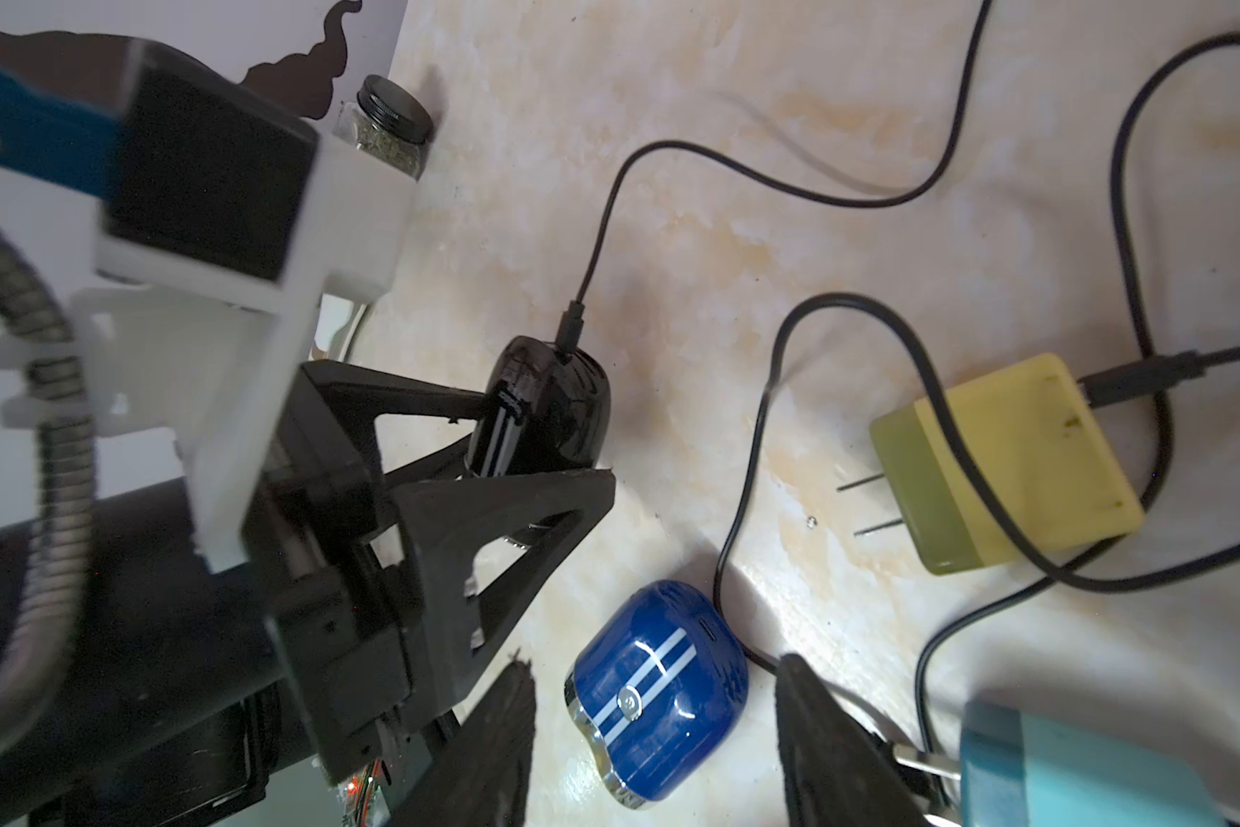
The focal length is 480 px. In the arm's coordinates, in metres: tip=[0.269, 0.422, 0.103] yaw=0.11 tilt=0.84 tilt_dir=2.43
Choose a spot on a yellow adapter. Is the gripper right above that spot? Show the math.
Yellow adapter: at (1009, 460)
Where the gripper would land: (814, 598)
Offset right in the picture ≈ 0.057 m
Offset up in the picture ≈ 0.043 m
Picture right, in the arm's axes = (cos(yaw), sin(yaw)) = (cos(0.11), sin(0.11)) = (0.994, 0.110)
Picture up, in the arm's axes = (-sin(yaw), cos(yaw)) = (-0.110, 0.994)
Move = offset right × picture right + offset up × picture up = 0.057 × (0.994, 0.110) + 0.043 × (-0.110, 0.994) = (0.052, 0.049) m
Goal = tip + move = (0.269, 0.422) + (0.052, 0.049) = (0.321, 0.471) m
Distance to move = √(0.052² + 0.049²) = 0.071 m
Lined up (within 0.02 m)? 0.071 ≥ 0.02, so no
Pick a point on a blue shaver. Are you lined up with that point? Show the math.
Blue shaver: at (655, 714)
Where the gripper would land: (814, 598)
Offset right in the picture ≈ -0.046 m
Offset up in the picture ≈ -0.038 m
Picture right, in the arm's axes = (cos(yaw), sin(yaw)) = (cos(0.11), sin(0.11)) = (0.994, 0.110)
Picture up, in the arm's axes = (-sin(yaw), cos(yaw)) = (-0.110, 0.994)
Move = offset right × picture right + offset up × picture up = -0.046 × (0.994, 0.110) + (-0.038) × (-0.110, 0.994) = (-0.042, -0.043) m
Goal = tip + move = (0.269, 0.422) + (-0.042, -0.043) = (0.227, 0.379) m
Distance to move = √((-0.042)² + (-0.043)²) = 0.060 m
Lined up (within 0.02 m)? 0.060 ≥ 0.02, so no
